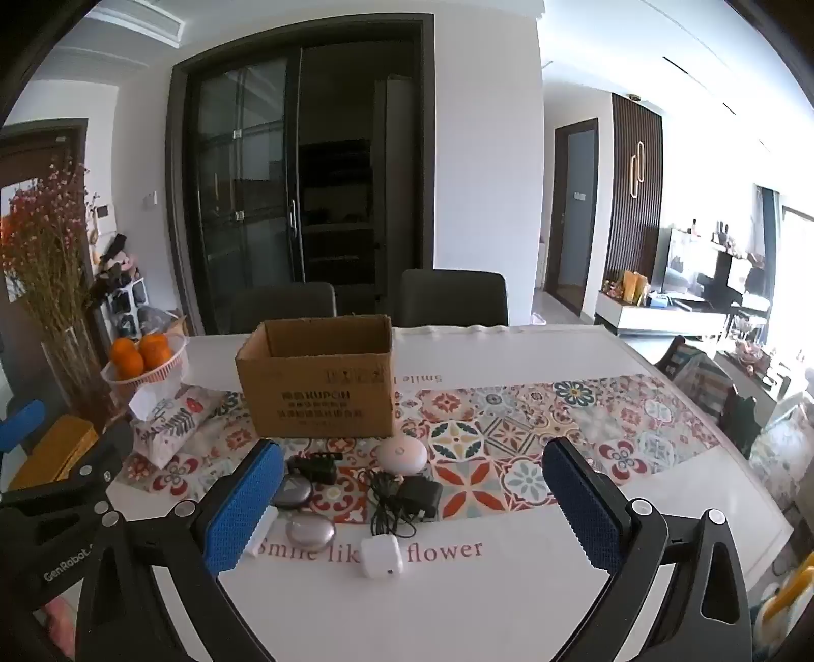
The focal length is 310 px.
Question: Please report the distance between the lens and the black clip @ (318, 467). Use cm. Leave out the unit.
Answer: 39.7

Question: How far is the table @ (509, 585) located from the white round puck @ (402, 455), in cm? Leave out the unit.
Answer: 22.5

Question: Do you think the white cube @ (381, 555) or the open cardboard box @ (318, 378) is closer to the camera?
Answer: white cube

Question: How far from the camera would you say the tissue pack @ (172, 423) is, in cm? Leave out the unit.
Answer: 41.1

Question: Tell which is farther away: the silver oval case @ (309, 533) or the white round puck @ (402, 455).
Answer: white round puck

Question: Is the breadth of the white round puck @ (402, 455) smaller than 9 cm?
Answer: yes

